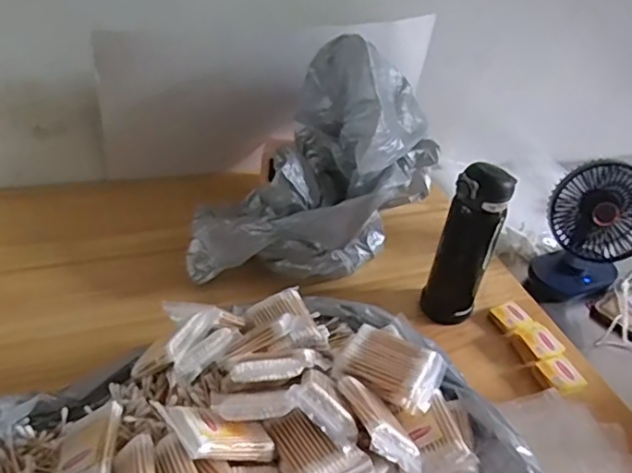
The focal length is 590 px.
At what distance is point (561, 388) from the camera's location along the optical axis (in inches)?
26.65

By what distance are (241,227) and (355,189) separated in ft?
0.51

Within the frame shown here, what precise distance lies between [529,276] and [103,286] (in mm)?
631

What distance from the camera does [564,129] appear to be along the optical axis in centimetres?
169.1

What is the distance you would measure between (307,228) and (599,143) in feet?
4.16

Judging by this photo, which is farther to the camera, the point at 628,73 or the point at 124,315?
the point at 628,73

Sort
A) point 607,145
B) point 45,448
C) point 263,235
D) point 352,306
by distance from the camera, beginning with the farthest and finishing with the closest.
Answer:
1. point 607,145
2. point 263,235
3. point 352,306
4. point 45,448

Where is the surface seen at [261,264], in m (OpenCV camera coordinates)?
(-0.070, 0.037, 0.763)

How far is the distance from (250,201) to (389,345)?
328mm

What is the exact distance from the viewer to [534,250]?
96.8 cm

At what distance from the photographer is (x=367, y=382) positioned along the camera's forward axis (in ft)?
1.70

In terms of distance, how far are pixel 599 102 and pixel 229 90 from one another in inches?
44.72

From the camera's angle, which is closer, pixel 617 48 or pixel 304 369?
pixel 304 369

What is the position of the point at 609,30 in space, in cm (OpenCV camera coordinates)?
(72.1, -50.8, 144.4)

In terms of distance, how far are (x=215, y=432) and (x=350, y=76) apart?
486mm

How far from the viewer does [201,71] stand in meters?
0.87

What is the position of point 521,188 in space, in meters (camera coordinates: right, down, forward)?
(0.404, -0.093, 1.153)

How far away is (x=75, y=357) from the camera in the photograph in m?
0.67

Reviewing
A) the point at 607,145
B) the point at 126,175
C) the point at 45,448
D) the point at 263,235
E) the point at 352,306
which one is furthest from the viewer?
the point at 607,145

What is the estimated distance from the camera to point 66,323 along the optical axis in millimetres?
701

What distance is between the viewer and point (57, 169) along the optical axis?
2.935 ft

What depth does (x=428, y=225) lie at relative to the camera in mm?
961

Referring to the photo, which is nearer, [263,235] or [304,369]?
[304,369]
